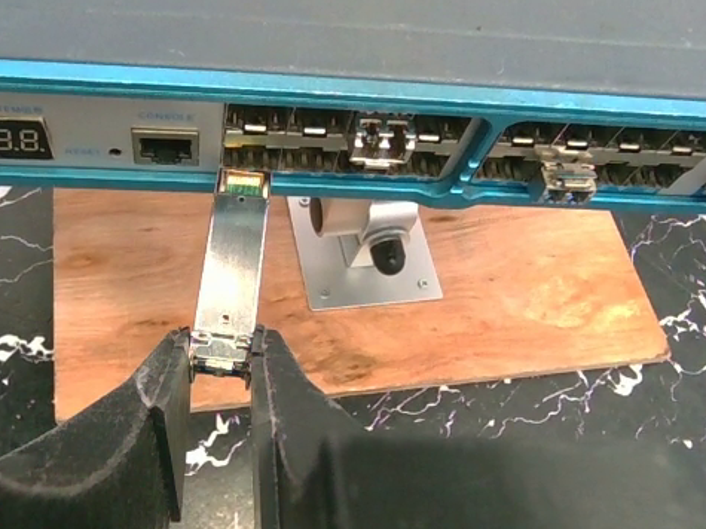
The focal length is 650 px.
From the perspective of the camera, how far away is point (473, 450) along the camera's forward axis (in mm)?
35

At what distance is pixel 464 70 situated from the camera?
0.15 meters

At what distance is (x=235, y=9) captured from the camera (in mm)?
143

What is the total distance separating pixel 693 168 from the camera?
184 millimetres

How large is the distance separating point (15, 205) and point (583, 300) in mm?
425

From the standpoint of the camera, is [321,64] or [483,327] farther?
[483,327]

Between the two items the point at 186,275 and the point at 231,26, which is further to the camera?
the point at 186,275

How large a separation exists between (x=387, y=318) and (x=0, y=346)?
26.1 centimetres

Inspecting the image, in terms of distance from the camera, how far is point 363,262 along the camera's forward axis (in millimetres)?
461

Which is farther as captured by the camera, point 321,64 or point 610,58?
point 610,58

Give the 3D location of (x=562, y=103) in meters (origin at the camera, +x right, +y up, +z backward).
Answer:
(0.045, 0.036, -0.151)

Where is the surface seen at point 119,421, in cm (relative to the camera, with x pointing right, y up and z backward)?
(-3.2, -2.2, -8.5)

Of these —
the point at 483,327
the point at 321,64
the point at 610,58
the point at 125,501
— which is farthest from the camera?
the point at 483,327

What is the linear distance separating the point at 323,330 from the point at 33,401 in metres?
0.19

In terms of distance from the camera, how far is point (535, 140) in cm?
16.8

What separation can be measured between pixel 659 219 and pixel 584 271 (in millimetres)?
111

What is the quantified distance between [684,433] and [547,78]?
42.5 centimetres

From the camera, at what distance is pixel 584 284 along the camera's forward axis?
0.52 meters

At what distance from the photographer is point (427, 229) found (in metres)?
0.50

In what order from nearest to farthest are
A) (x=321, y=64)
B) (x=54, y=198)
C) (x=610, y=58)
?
(x=321, y=64) < (x=610, y=58) < (x=54, y=198)

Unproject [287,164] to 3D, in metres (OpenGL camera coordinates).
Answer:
(-0.017, 0.026, -0.166)

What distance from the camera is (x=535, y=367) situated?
47.6cm

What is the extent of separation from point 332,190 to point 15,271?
1.083ft
